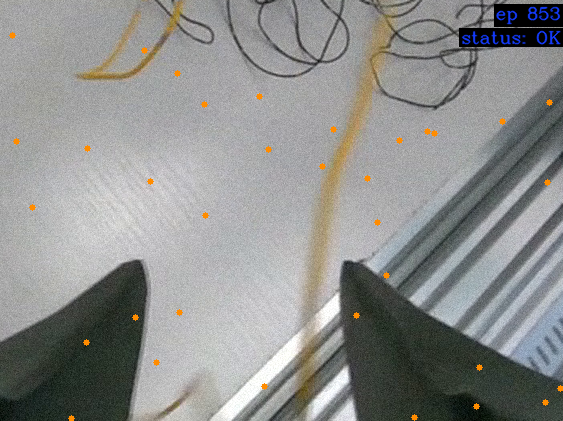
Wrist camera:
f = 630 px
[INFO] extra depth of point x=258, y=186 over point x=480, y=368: 0.328 meters
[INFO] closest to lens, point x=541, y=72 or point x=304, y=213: Point x=304, y=213
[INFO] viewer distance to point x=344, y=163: 0.438 meters
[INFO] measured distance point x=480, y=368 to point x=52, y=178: 0.324 meters
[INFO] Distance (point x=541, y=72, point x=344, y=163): 0.197 meters
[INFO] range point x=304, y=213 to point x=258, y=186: 0.036 meters
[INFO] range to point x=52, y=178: 0.363 meters
